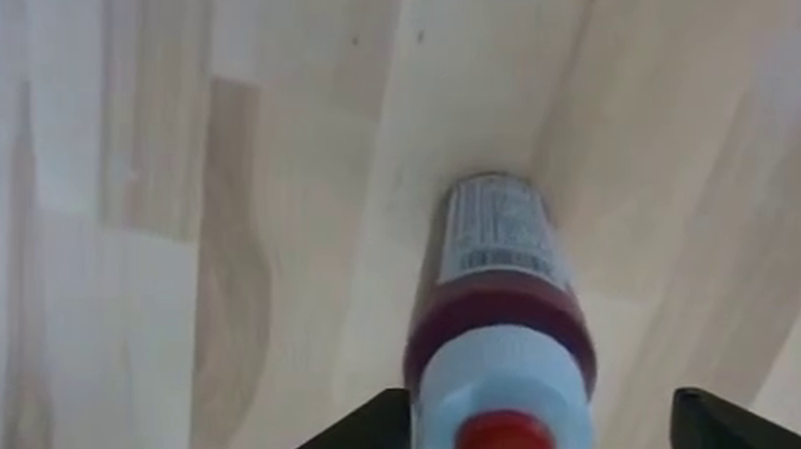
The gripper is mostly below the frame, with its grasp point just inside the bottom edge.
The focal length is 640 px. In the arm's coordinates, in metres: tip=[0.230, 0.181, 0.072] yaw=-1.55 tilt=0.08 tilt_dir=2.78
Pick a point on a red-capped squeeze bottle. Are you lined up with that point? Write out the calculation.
Red-capped squeeze bottle: at (501, 364)
Going straight down, the gripper lands at: (557, 428)
Offset right in the image ~ -0.010 m
Offset up in the image ~ 0.019 m
Image right, in the arm's axes = (cos(yaw), sin(yaw)) = (cos(-1.55), sin(-1.55)) = (0.021, -1.000)
Image up, in the arm's axes = (-sin(yaw), cos(yaw)) = (1.000, 0.021)
Move = offset right * image right + offset up * image up = -0.010 * (0.021, -1.000) + 0.019 * (1.000, 0.021) = (0.019, 0.010) m
Target = tip + move = (0.230, 0.181) + (0.019, 0.010) = (0.249, 0.191) m
Length of the move = sqrt(0.019**2 + 0.010**2) = 0.021 m
Lined up (within 0.02 m)? 0.021 >= 0.02, so no
